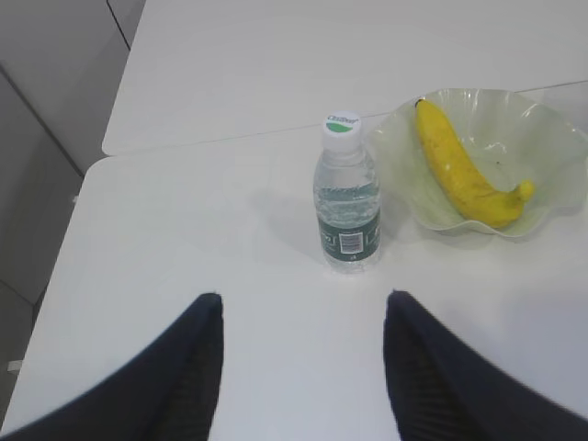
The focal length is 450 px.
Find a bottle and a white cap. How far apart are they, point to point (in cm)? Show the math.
Bottle: pixel (345, 179), depth ≈ 36.1 cm
White cap: pixel (342, 126), depth ≈ 33.0 cm
Difference in the image plane ≈ 3.8 cm
Depth difference = 36.1 - 33.0 = 3.1 cm
Distance = √(difference in the image plane² + depth difference²) = √(3.8² + 3.1²) = 4.9 cm
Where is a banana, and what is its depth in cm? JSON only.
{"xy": [489, 206], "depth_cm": 41.8}
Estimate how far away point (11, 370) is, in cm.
100.8
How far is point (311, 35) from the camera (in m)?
0.750
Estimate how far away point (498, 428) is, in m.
0.063
